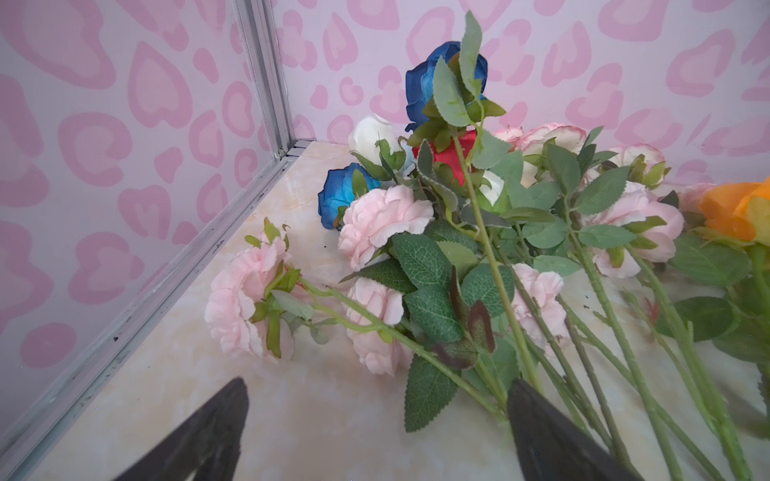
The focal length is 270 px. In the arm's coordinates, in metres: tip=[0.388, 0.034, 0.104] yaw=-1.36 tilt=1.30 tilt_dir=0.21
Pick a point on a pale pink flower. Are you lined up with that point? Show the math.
Pale pink flower: at (386, 213)
Going straight down, the gripper lands at: (370, 462)
Gap right in the image ≈ 0.009 m
Gap up in the image ≈ 0.110 m
Image right, in the arm's axes = (cos(yaw), sin(yaw)) = (cos(-1.36), sin(-1.36)) = (0.209, -0.978)
Image up, in the arm's axes = (-sin(yaw), cos(yaw)) = (0.978, 0.209)
Move = gap right × image right + gap up × image up = 0.009 × (0.209, -0.978) + 0.110 × (0.978, 0.209) = (0.109, 0.014) m
New position = tip + move = (0.388, 0.034) + (0.109, 0.014) = (0.497, 0.048) m
Length of the move = √(0.109² + 0.014²) = 0.110 m
Lined up (within 0.02 m)? 0.110 ≥ 0.02, so no
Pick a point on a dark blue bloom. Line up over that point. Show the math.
Dark blue bloom: at (421, 74)
Going straight down, the gripper lands at: (370, 462)
Gap right in the image ≈ 0.036 m
Gap up in the image ≈ 0.198 m
Image right, in the arm's axes = (cos(yaw), sin(yaw)) = (cos(-1.36), sin(-1.36)) = (0.209, -0.978)
Image up, in the arm's axes = (-sin(yaw), cos(yaw)) = (0.978, 0.209)
Move = gap right × image right + gap up × image up = 0.036 × (0.209, -0.978) + 0.198 × (0.978, 0.209) = (0.201, 0.006) m
New position = tip + move = (0.388, 0.034) + (0.201, 0.006) = (0.589, 0.040) m
Length of the move = √(0.201² + 0.006²) = 0.201 m
Lined up to begin with (within 0.02 m)? 0.201 ≥ 0.02, so no
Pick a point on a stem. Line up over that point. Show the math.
Stem: at (594, 277)
Going straight down, the gripper lands at: (370, 462)
Gap right in the image ≈ 0.171 m
Gap up in the image ≈ 0.098 m
Image right, in the arm's axes = (cos(yaw), sin(yaw)) = (cos(-1.36), sin(-1.36)) = (0.209, -0.978)
Image up, in the arm's axes = (-sin(yaw), cos(yaw)) = (0.978, 0.209)
Move = gap right × image right + gap up × image up = 0.171 × (0.209, -0.978) + 0.098 × (0.978, 0.209) = (0.132, -0.147) m
New position = tip + move = (0.388, 0.034) + (0.132, -0.147) = (0.520, -0.113) m
Length of the move = √(0.132² + (-0.147)²) = 0.198 m
Lined up to begin with (within 0.02 m)? 0.198 ≥ 0.02, so no
